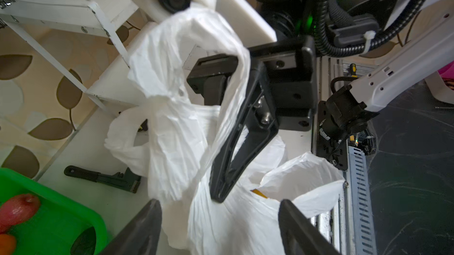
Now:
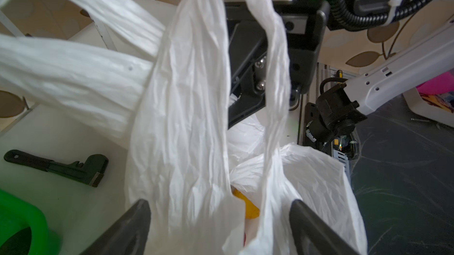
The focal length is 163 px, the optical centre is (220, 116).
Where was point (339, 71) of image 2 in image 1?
[352, 65]
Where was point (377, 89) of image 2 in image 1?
[381, 88]
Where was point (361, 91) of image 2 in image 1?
[366, 92]
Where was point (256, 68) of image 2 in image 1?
[256, 108]
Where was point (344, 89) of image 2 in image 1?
[350, 90]
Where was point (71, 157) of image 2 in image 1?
[113, 169]
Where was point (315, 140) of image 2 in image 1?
[329, 138]
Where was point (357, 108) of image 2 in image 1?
[365, 109]
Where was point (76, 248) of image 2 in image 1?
hidden
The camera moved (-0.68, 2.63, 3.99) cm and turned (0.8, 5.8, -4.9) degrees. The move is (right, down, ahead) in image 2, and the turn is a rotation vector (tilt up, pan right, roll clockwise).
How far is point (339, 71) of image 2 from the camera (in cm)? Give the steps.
Same point in image 1: (352, 65)
Lens distortion: small
Corrected for the turn = (352, 65) rotated by (-0.8, -5.8, 4.9) degrees = (330, 81)
Shift in y = 81 - 71 = 10 px
Pixels from centre = 81 - 116 = -35 px
Depth = (focal length · move down - pixels from centre · move ahead) / shift = (163 · 2.63 - (-35) · 3.99) / 10 = (428.69 - (-139.65)) / 10 = 568.34 / 10 = 56.8 cm
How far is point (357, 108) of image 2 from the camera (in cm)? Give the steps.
Same point in image 1: (365, 109)
Lens distortion: small
Corrected for the turn = (365, 109) rotated by (-0.8, -5.8, 4.9) degrees = (338, 123)
Shift in x = 338 - 357 = -19 px
Pixels from centre = 338 - 220 = 118 px
Depth = (focal length · move right - pixels from centre · move ahead) / shift = (163 · (-0.68) - 118 · 3.99) / (-19) = (-110.84 - 470.82) / (-19) = -581.66 / (-19) = 30.6 cm
